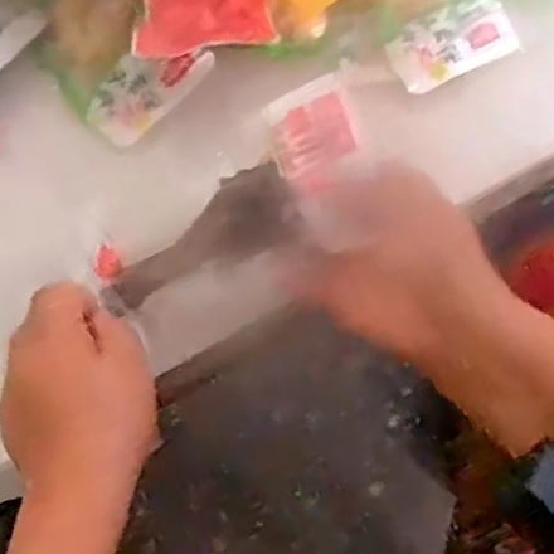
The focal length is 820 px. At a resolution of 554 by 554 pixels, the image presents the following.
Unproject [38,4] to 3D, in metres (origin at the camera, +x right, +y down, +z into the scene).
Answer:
(-0.144, -0.165, 0.502)

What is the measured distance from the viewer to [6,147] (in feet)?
1.60

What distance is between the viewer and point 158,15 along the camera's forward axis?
466 millimetres

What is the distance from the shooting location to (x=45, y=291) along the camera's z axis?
1.258ft

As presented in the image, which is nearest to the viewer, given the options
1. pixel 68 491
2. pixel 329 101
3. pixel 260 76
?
pixel 68 491

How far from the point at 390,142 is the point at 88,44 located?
19.5 cm

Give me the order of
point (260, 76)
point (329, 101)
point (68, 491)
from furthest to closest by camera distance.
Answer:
point (260, 76) > point (329, 101) > point (68, 491)

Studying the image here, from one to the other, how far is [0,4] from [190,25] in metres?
0.12

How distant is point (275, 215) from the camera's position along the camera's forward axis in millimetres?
385

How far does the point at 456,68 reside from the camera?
1.532 ft

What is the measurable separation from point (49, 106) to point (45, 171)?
0.04 m

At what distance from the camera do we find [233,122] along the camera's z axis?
49.1cm

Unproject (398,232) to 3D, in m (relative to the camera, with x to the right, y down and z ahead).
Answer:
(0.054, -0.020, 0.361)

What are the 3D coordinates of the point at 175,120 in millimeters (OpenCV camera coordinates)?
(-60, -93, 492)

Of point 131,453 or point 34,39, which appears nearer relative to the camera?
point 131,453

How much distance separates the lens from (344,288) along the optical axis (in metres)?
0.37

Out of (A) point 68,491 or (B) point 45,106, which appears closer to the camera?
(A) point 68,491

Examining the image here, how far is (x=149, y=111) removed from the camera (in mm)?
479

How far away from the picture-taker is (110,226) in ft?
1.57

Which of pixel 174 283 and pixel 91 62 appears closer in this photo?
pixel 174 283

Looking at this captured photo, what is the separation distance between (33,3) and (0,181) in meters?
0.11

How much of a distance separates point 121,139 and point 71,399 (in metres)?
0.18

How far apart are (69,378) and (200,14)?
0.750 ft
